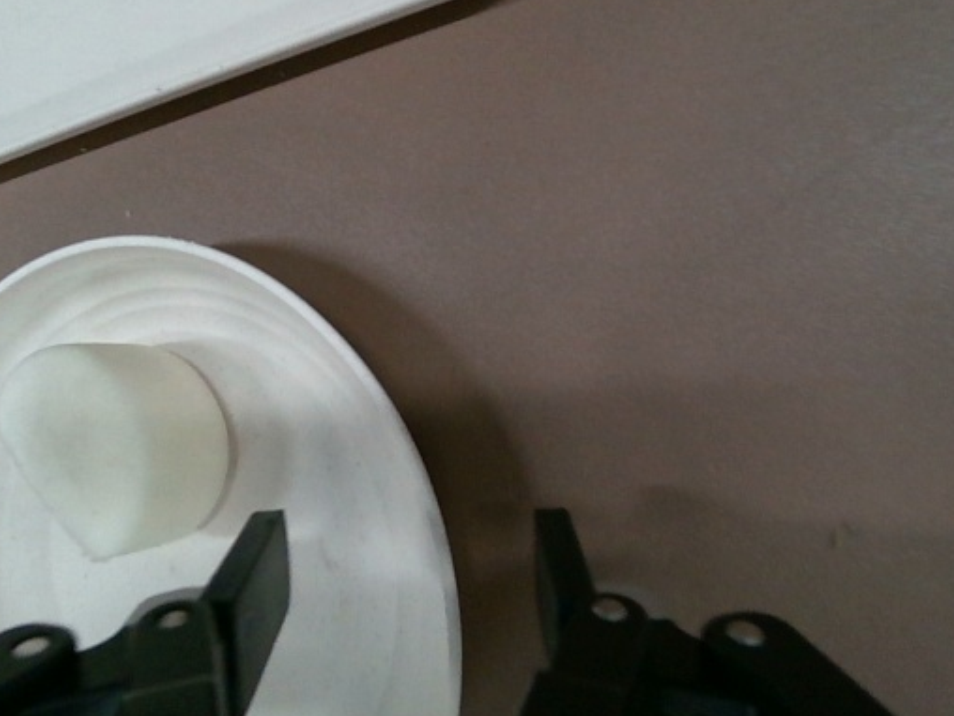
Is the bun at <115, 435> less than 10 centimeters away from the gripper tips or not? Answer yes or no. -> Yes.
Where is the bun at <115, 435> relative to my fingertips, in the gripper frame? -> Move the gripper 70 millimeters left, 22 millimeters up and 12 millimeters forward.
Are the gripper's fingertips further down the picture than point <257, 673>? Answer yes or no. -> No.
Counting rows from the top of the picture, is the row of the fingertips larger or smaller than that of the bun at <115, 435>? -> The row number is larger for the fingertips.
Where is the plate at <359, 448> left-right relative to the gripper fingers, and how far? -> From here, 14 millimeters left.
